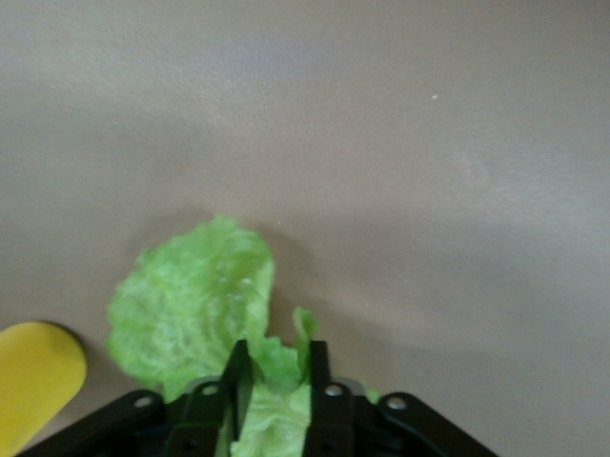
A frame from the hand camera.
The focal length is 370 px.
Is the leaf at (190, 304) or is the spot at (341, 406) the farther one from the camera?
The leaf at (190, 304).
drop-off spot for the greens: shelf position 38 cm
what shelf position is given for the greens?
38 cm
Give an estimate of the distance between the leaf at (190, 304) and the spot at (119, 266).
4 centimetres.
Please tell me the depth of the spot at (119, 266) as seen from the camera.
17 centimetres.
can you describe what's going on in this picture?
a black two-fingered gripper is at the bottom edge, around a piece of leafy green lettuce. a smooth yellow object with a rounded end pokes in from the lower left. the rest is a plain greyish-beige surface.
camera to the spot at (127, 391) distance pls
18 centimetres.
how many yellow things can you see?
just one
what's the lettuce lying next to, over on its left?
a yellow object with a rounded end
